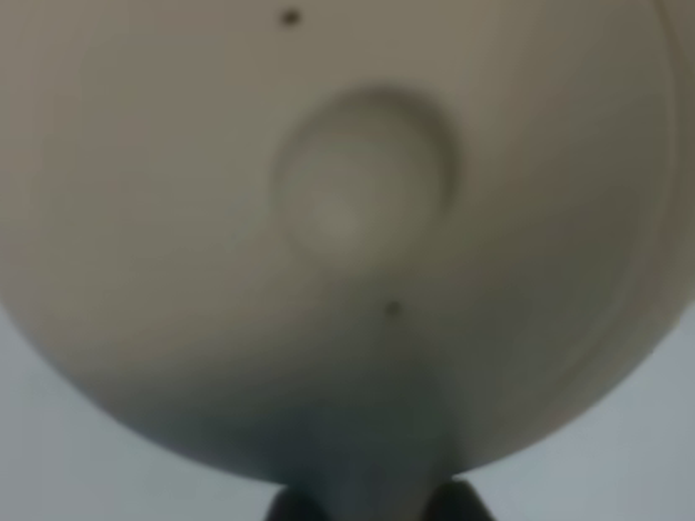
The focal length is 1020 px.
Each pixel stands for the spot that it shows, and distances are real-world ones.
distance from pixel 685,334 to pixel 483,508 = 177 millimetres
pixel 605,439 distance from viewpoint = 274 millimetres
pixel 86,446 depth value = 245 millimetres
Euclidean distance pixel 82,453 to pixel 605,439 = 136 millimetres
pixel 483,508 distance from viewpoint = 106 millimetres
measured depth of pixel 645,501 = 283 millimetres
